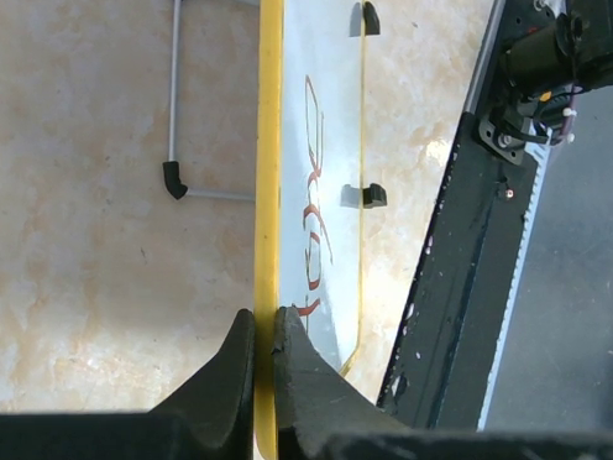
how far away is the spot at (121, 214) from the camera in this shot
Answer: 33.9 cm
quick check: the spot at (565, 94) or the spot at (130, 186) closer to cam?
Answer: The spot at (130, 186)
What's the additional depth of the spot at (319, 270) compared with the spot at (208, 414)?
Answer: 14.2 cm
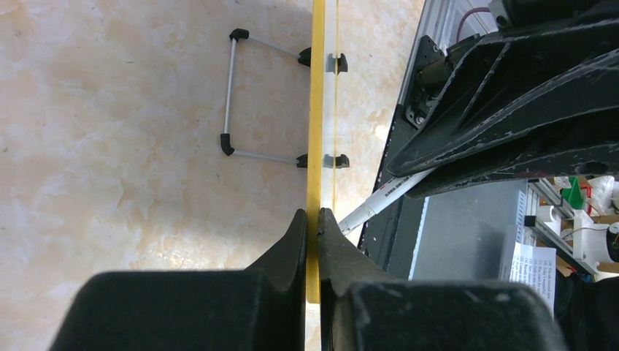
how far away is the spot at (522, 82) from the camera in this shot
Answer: 14.0 cm
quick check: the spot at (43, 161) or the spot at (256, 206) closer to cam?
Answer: The spot at (43, 161)
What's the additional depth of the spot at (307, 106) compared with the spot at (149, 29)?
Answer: 11.2 cm
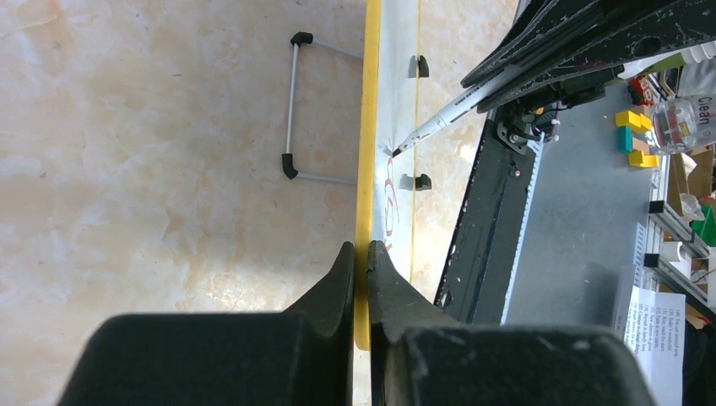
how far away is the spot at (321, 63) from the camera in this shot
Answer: 40.1 cm
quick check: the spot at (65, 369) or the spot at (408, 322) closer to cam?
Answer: The spot at (408, 322)
